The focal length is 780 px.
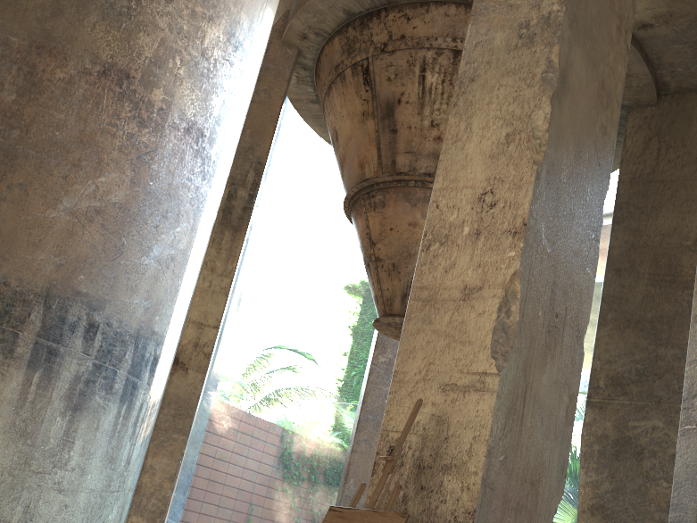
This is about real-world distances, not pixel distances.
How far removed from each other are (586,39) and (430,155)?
9.15 feet

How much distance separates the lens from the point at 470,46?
16.0 feet

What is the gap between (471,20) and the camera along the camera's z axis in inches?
196

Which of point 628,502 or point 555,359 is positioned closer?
point 555,359

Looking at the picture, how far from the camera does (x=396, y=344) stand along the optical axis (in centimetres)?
989

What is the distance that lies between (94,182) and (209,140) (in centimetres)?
214

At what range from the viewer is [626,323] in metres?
7.26

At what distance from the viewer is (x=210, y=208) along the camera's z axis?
11769 millimetres

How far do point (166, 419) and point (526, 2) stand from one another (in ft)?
15.3

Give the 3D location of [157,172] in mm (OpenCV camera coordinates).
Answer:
(-2482, -1139, 10438)

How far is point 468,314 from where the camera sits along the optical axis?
13.3ft

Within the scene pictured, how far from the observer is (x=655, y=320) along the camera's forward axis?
7.12 meters

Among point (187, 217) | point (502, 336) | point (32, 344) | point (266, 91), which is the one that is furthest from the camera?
point (187, 217)

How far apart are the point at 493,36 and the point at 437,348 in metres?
1.98

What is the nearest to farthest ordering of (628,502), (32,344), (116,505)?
(628,502), (32,344), (116,505)

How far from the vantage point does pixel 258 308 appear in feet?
81.3

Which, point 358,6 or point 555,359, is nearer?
point 555,359

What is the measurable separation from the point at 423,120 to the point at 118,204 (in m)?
4.32

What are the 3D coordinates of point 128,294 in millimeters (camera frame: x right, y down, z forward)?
(-2777, 430, 9955)

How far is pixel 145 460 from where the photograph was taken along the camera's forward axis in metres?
6.97

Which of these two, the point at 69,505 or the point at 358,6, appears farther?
the point at 69,505

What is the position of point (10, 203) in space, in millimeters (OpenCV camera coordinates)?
(-3868, -654, 9174)

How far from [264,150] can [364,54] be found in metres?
1.37
